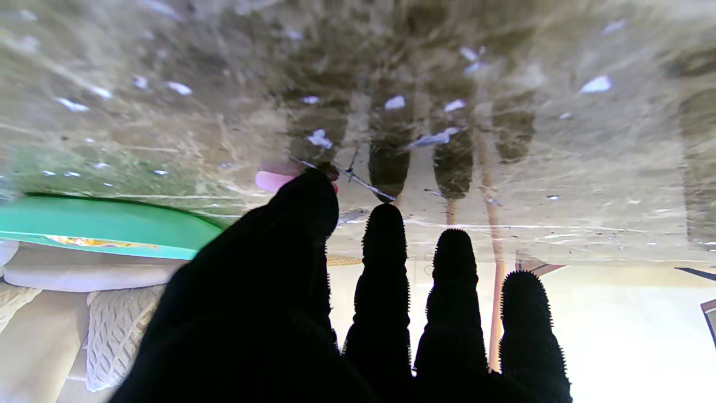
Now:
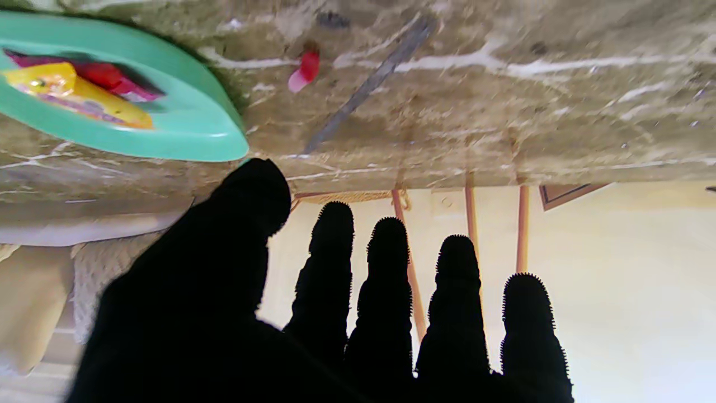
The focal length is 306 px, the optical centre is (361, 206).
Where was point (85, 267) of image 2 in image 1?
[99, 315]
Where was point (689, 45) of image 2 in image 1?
[580, 224]
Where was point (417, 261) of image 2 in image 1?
hidden
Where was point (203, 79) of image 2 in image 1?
[195, 233]
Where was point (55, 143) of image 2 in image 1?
hidden
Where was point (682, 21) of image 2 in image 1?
[563, 217]
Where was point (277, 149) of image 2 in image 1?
hidden
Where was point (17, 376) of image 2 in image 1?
out of view
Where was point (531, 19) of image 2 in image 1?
[441, 213]
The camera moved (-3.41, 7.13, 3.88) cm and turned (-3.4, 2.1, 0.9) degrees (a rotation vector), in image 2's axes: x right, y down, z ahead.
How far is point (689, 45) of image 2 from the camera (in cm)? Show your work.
Same point in image 1: (580, 224)
Lens distortion: too large to triangulate
Estimated depth ≈ 13.5 cm
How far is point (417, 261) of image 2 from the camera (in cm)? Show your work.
Same point in image 1: hidden, so can't triangulate
Estimated depth ≈ 34.5 cm
